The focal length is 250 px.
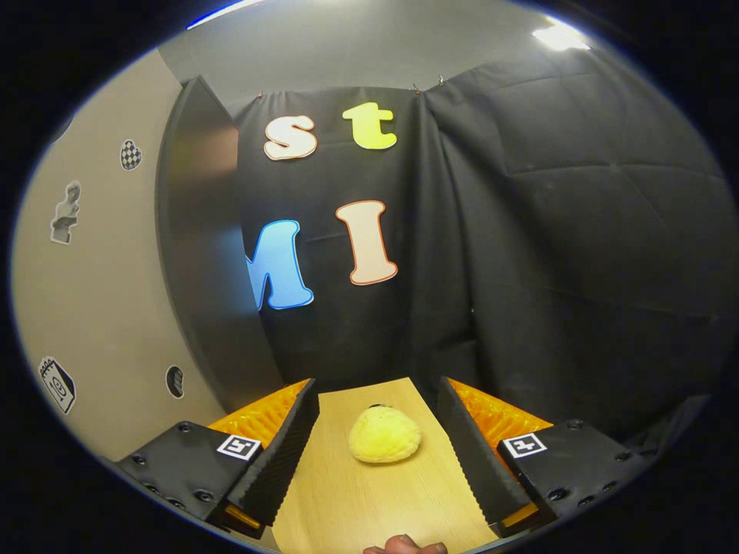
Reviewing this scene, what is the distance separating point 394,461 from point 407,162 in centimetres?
109.2

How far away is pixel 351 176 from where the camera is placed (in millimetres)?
818

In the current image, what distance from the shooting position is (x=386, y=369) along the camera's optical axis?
868 millimetres

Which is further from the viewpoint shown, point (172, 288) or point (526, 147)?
point (526, 147)

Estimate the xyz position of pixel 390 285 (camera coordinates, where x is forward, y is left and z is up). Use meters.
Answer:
(0.861, -0.075, -0.032)

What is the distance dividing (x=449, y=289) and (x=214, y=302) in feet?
2.35

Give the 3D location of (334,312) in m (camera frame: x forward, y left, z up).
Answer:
(0.820, 0.119, -0.138)

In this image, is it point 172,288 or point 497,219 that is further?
point 497,219

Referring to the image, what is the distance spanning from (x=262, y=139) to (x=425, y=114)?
69.6 centimetres

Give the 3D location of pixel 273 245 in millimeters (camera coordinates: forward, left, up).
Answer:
(749, 311, 118)

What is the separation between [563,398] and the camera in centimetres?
47.3

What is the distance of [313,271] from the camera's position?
79.6cm

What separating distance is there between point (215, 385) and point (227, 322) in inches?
5.59

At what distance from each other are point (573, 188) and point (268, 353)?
954 mm

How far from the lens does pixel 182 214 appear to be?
0.867 ft

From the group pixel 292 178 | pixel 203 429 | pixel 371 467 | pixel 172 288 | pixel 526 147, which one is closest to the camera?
pixel 203 429

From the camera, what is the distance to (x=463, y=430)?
0.09 m

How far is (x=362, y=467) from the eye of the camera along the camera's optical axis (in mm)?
404

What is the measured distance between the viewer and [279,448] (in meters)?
0.07

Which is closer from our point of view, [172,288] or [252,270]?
[172,288]

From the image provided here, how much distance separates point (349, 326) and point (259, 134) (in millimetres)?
885

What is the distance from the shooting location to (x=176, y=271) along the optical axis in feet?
0.81

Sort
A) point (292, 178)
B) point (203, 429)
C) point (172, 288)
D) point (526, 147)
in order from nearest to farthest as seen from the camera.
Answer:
point (203, 429)
point (172, 288)
point (526, 147)
point (292, 178)
